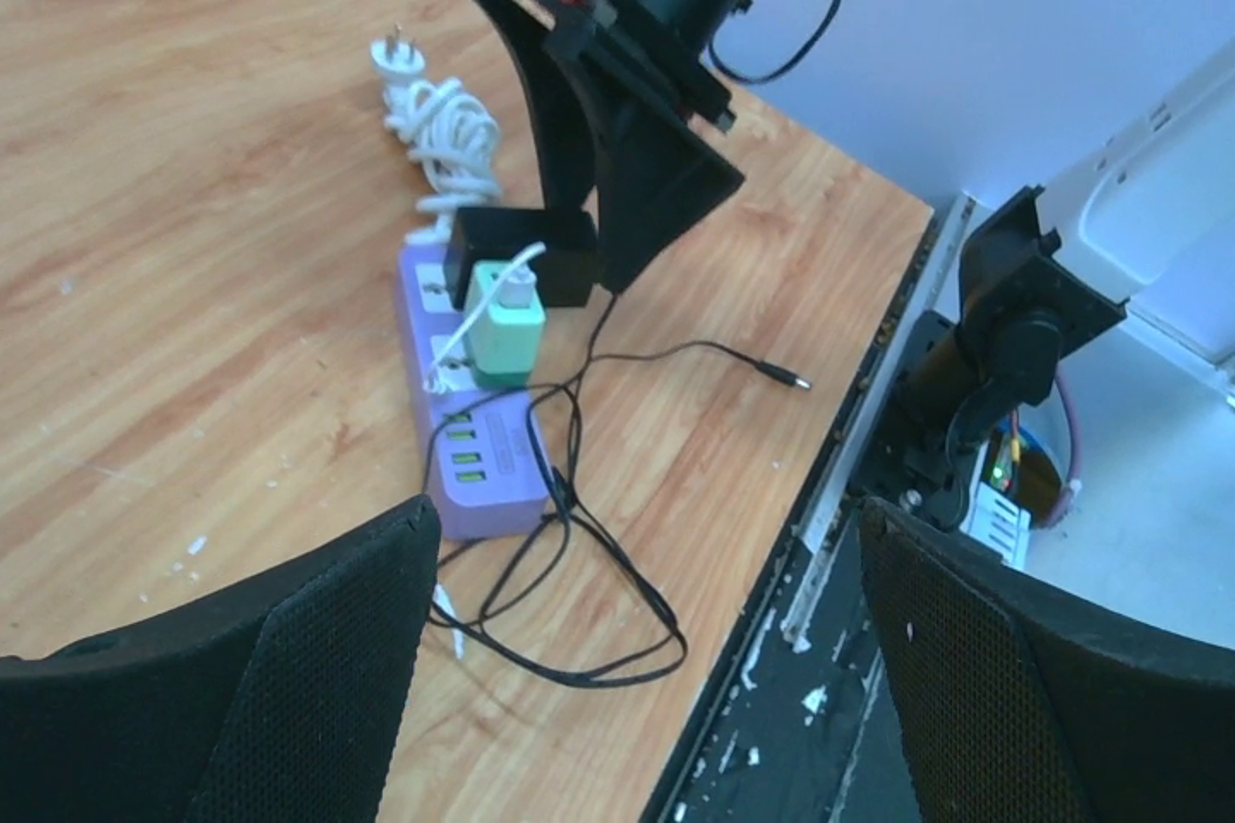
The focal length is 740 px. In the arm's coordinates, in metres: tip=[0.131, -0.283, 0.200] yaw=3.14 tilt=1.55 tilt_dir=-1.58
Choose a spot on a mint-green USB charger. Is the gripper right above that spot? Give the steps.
Mint-green USB charger: at (505, 333)
Going straight down, the gripper lands at: (496, 753)
Gap right in the picture: about -0.029 m
Gap up in the picture: about 0.151 m
Picture right, in the arm's axes = (cos(yaw), sin(yaw)) = (cos(3.14), sin(3.14)) = (-1.000, 0.002)
Picture up, in the arm's axes = (-sin(yaw), cos(yaw)) = (-0.002, -1.000)
Move = gap right * picture right + gap up * picture up = -0.029 * (-1.000, 0.002) + 0.151 * (-0.002, -1.000) = (0.029, -0.151) m
New position = tip + move = (0.131, -0.283) + (0.029, -0.151) = (0.160, -0.434) m
Length of the move = sqrt(0.029^2 + (-0.151)^2) = 0.154 m
Lined up (within 0.02 m)? 0.154 >= 0.02, so no
